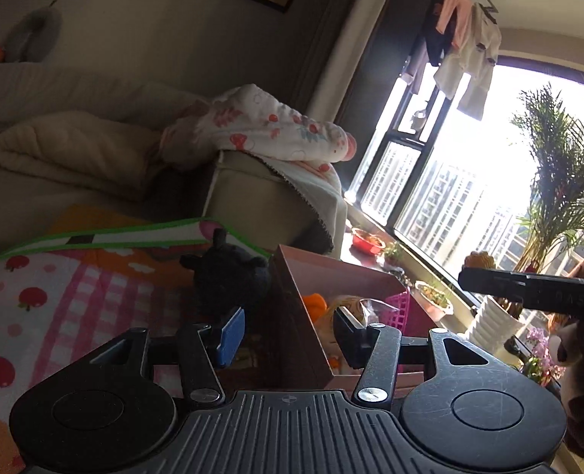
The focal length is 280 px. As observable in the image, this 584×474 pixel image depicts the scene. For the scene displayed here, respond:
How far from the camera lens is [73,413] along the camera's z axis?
0.137 ft

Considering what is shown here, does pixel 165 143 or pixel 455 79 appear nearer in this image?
pixel 165 143

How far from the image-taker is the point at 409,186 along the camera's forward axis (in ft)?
8.823

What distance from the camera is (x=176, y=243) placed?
1.218ft

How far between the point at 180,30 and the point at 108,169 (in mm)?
829

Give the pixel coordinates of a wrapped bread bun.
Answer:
(350, 305)

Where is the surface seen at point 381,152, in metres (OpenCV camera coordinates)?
(1.061, -1.001, 3.170)

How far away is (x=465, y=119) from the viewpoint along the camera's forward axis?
2.191m

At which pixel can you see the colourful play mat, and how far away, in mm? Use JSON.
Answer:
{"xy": [77, 282], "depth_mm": 218}

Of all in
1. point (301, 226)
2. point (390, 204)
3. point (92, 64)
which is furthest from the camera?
point (390, 204)

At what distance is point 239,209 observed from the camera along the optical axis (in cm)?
44.9

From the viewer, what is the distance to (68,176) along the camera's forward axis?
1.546ft

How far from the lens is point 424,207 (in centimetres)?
255.4

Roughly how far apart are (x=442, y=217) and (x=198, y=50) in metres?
2.331

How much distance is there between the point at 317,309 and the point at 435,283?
2145mm

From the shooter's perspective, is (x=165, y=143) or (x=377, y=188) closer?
(x=165, y=143)

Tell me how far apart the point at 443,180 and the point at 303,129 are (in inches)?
92.87

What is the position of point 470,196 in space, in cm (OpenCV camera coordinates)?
(156.0, -36.1, 212.5)

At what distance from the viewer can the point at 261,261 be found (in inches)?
10.86
